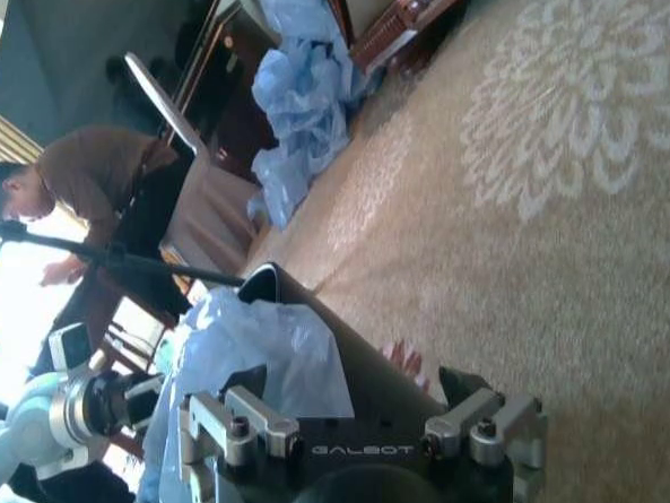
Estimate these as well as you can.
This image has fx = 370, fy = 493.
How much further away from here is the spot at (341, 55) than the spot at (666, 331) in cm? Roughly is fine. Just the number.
98

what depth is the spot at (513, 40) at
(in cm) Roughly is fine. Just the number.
68

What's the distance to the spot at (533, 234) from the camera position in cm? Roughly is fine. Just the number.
45

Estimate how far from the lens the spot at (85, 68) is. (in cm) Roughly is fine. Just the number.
211

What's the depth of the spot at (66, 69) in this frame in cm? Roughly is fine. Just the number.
210

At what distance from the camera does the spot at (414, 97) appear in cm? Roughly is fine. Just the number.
97

